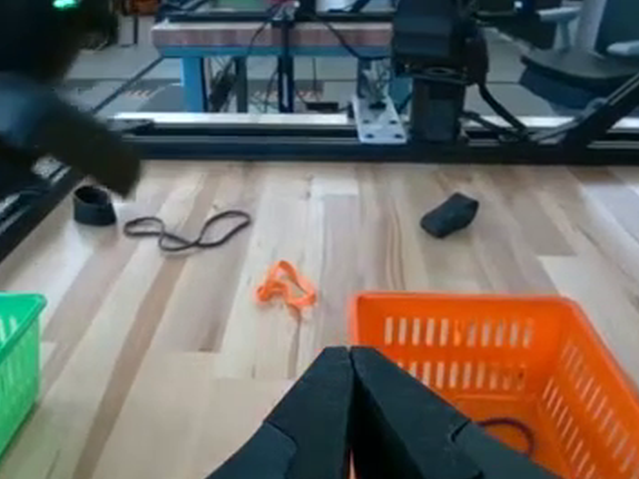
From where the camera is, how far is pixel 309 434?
6.9 centimetres

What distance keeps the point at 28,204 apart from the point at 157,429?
0.294m

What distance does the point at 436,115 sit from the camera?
24.57 inches

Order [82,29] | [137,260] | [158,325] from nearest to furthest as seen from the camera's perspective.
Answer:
[82,29], [158,325], [137,260]

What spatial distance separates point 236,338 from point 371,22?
1477 millimetres

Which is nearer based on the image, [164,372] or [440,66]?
[164,372]

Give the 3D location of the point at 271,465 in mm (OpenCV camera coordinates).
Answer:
(-5, 24, 61)

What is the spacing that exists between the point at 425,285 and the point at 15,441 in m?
0.272

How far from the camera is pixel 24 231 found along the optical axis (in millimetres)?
477

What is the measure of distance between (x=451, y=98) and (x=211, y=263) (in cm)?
32.1

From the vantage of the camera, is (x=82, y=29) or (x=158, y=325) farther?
(x=158, y=325)

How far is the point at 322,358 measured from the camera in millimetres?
99

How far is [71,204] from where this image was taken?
537 millimetres

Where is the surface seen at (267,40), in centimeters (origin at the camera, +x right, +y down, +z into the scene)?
(-14.2, -53.8, 162.6)

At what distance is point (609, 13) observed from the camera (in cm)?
268.8

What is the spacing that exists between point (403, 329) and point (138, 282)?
20.7 cm

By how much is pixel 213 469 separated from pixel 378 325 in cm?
10.6

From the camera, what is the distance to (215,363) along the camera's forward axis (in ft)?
1.099

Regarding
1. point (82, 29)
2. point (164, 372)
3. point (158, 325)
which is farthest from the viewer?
point (158, 325)

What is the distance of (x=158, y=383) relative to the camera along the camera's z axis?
1.042 feet

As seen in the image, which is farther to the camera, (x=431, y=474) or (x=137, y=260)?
(x=137, y=260)

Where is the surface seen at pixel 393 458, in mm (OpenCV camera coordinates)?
(9, 27, 72)

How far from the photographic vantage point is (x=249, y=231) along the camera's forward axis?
492 mm
